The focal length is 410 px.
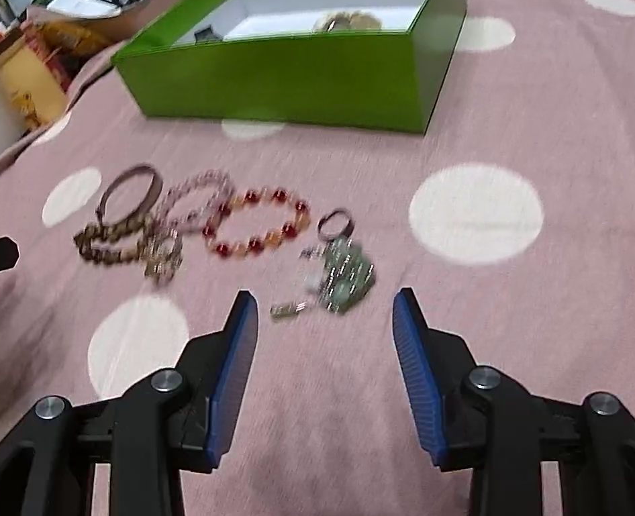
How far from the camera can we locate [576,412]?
7.4 centimetres

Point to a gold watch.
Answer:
(348,21)

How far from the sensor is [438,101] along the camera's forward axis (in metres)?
0.263

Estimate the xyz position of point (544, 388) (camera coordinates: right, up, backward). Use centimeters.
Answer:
(9.3, -5.8, -14.8)

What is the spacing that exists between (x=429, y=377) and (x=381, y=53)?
186mm

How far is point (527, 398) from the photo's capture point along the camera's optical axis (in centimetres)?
7.3

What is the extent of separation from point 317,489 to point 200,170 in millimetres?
225

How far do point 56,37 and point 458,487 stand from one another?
0.668 meters

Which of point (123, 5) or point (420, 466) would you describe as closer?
point (420, 466)

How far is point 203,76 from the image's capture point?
0.280 metres

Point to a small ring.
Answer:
(335,224)

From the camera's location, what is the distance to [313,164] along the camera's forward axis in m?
0.261

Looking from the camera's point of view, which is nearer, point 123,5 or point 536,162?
point 536,162

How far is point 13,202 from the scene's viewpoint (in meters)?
0.351

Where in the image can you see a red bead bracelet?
(257, 224)

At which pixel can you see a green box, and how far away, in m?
(294,73), 0.245 m

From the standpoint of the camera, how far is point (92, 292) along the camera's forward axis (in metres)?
0.247

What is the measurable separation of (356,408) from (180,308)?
112 millimetres

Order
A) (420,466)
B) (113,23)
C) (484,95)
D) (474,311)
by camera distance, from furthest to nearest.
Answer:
(113,23) → (484,95) → (474,311) → (420,466)

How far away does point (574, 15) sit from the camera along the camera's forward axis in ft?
0.955

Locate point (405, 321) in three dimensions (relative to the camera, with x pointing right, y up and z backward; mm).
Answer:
(24, -18, -111)
